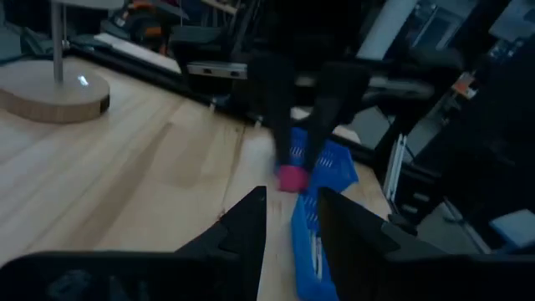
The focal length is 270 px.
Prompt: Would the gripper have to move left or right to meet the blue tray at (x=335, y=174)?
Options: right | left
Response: right

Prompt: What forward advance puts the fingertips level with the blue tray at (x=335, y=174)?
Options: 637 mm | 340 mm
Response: 340 mm

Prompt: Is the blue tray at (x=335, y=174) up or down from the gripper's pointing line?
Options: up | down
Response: down

